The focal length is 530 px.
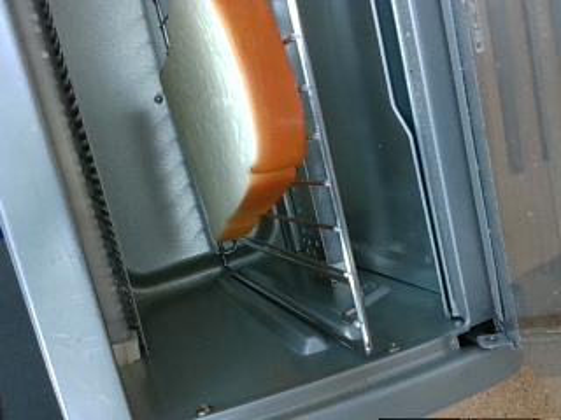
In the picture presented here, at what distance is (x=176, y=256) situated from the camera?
40.7cm

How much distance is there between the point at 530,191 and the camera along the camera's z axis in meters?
0.227

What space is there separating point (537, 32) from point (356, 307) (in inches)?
5.29

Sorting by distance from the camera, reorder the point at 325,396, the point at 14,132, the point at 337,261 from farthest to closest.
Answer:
the point at 337,261 > the point at 325,396 > the point at 14,132

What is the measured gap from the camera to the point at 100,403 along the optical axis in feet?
0.635

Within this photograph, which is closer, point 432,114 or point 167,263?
point 432,114

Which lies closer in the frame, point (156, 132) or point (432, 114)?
point (432, 114)

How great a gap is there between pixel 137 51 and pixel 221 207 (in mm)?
183

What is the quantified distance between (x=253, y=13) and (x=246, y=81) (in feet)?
0.084

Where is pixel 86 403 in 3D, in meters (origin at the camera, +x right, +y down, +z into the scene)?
(-0.072, 0.070, 0.193)

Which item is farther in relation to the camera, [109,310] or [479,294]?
[109,310]

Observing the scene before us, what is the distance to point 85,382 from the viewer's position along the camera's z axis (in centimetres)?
19.2

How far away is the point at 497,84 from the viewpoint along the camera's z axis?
0.705 feet

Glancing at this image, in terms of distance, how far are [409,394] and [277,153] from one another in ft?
0.352

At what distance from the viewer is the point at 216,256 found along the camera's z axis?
0.412 metres

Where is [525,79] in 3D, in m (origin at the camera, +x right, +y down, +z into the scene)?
(0.096, -0.053, 0.220)

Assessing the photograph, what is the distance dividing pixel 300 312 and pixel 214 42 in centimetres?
14.0

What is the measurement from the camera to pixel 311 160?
0.218 metres

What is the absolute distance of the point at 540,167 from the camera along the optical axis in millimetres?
228

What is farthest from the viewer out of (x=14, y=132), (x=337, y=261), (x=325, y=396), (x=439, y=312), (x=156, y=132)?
(x=156, y=132)

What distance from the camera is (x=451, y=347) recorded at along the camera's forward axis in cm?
22.2

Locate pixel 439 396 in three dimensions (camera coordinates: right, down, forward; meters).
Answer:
(0.059, 0.074, 0.214)

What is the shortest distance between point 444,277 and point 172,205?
0.236 m
